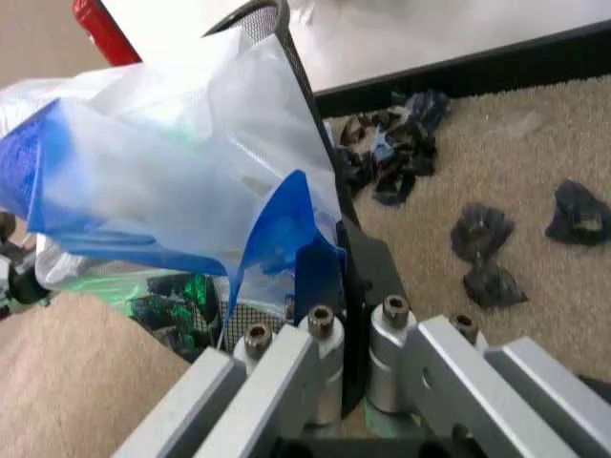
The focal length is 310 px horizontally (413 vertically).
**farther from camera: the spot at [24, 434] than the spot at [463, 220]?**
yes

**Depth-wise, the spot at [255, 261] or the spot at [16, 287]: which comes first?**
spot at [255, 261]

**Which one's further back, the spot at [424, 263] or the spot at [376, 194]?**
spot at [376, 194]

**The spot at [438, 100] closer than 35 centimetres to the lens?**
no

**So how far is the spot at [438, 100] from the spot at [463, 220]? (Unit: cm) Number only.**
17.3

